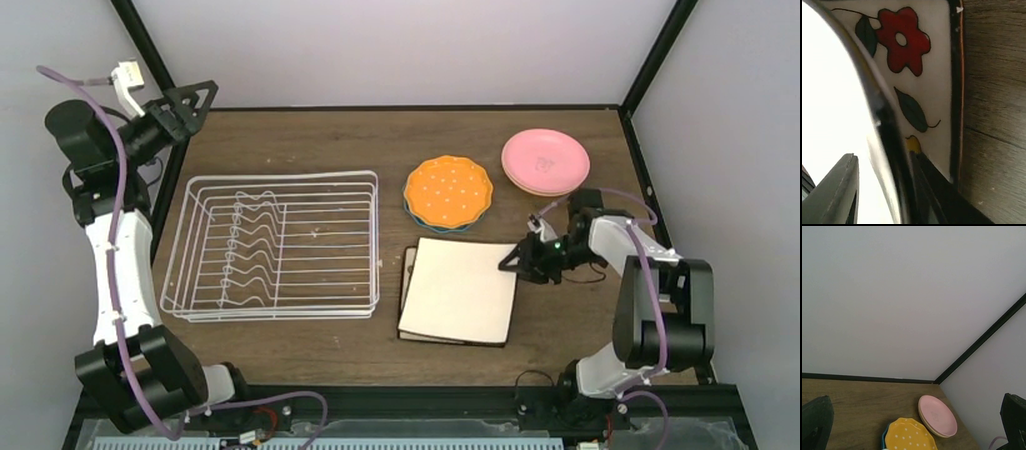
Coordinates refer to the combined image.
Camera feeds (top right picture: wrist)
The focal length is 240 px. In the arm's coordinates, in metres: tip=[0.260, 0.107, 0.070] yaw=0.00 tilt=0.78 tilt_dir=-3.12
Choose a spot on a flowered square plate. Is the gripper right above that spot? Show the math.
Flowered square plate: pixel (929, 57)
Spot straight below the gripper: (883, 166)
Gap right in the picture ~ -0.015 m (measured in the arm's xy plane; from this camera angle, the point appears right of the landing spot)
Gap up in the picture ~ 0.030 m
Picture right, in the arm's axes = (cos(yaw), sin(yaw)) = (cos(0.00), sin(0.00)) = (1.000, 0.000)
Picture up, in the arm's axes = (-sin(yaw), cos(yaw)) = (0.000, 1.000)
Move = gap right * picture right + gap up * picture up = -0.015 * (1.000, 0.000) + 0.030 * (0.000, 1.000) = (-0.015, 0.030) m
New position = tip + move = (0.260, 0.107) + (-0.015, 0.030) = (0.245, 0.137) m
Distance to move = sqrt((-0.015)**2 + 0.030**2) = 0.034 m
Lined up (within 0.02 m)? 0.034 >= 0.02, so no
